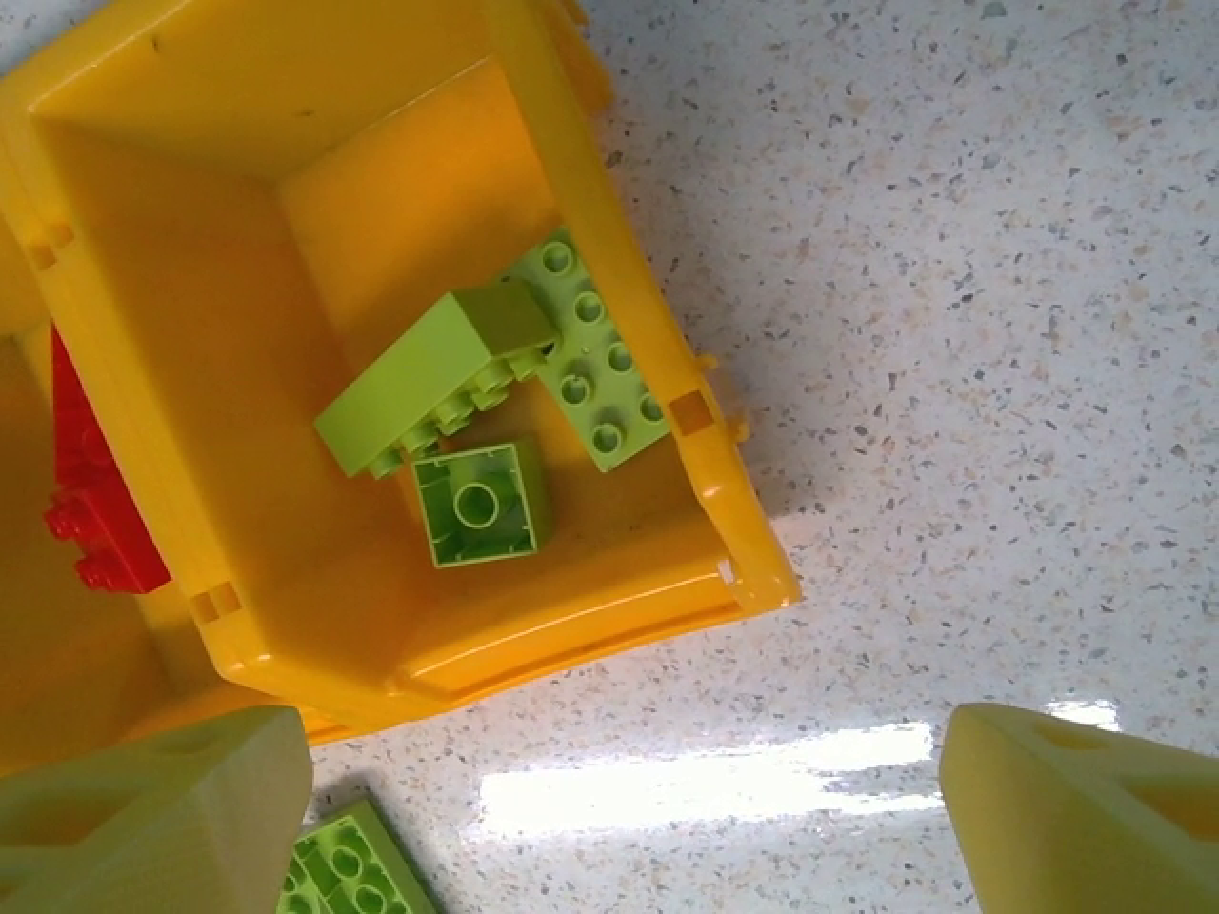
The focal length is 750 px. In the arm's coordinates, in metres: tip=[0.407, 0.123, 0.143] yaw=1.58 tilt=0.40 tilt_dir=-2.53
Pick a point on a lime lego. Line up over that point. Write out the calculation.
Lime lego: at (351, 867)
Where the gripper would land: (707, 562)
Offset right in the picture ≈ -0.131 m
Offset up in the picture ≈ -0.131 m
Picture right, in the arm's axes = (cos(yaw), sin(yaw)) = (cos(1.58), sin(1.58)) = (-0.009, 1.000)
Picture up, in the arm's axes = (-sin(yaw), cos(yaw)) = (-1.000, -0.009)
Move = offset right · picture right + offset up · picture up = -0.131 · (-0.009, 1.000) + (-0.131) · (-1.000, -0.009) = (0.132, -0.130) m
Goal = tip + move = (0.407, 0.123) + (0.132, -0.130) = (0.539, -0.007) m
Length of the move = √(0.132² + (-0.130)²) = 0.185 m
Lined up before moving (within 0.02 m)? 0.185 ≥ 0.02, so no
